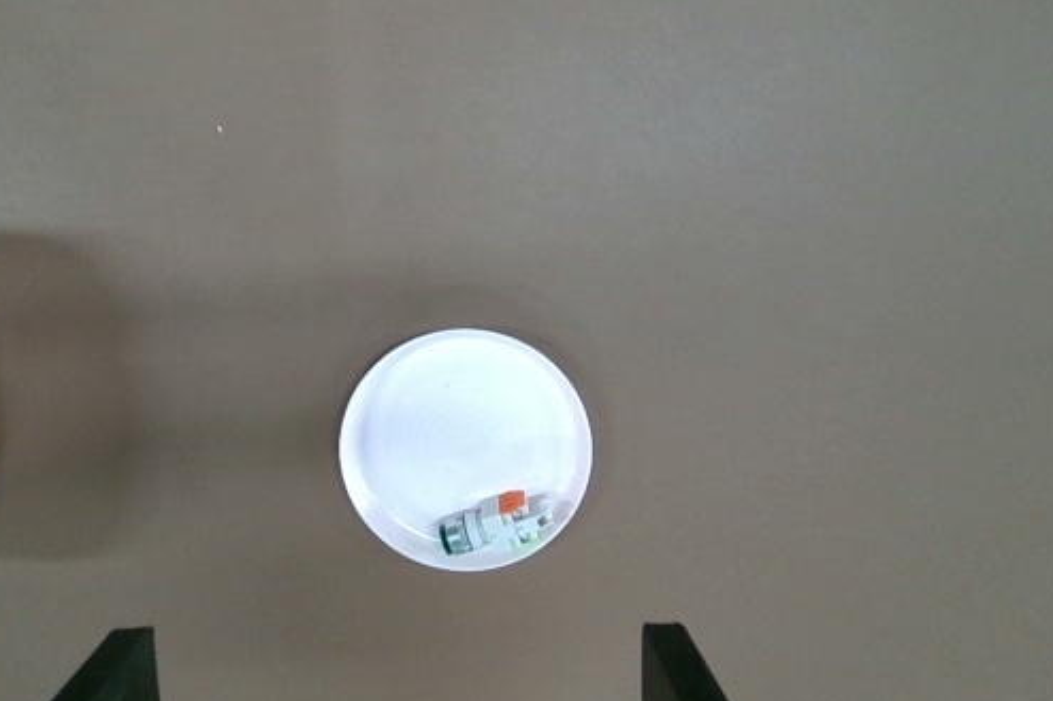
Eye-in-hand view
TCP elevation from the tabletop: 0.45 m.
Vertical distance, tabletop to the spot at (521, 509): 0.03 m.
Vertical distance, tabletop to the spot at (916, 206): 0.00 m.
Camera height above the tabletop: 0.60 m.
